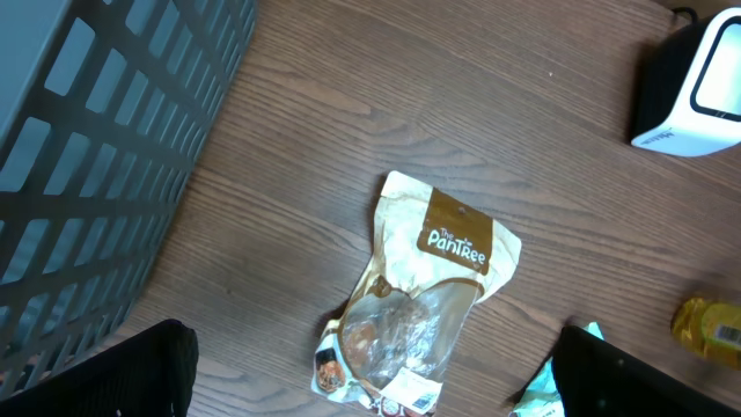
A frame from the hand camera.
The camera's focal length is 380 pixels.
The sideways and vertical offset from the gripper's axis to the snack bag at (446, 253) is 6.6 centimeters to the right and 10.8 centimeters down.
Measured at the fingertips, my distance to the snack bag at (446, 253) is 24.5 centimeters.
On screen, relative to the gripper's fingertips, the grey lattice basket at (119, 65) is higher.
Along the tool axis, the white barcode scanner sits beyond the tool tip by 28.8 centimeters.
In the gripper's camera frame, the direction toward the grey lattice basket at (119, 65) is up.
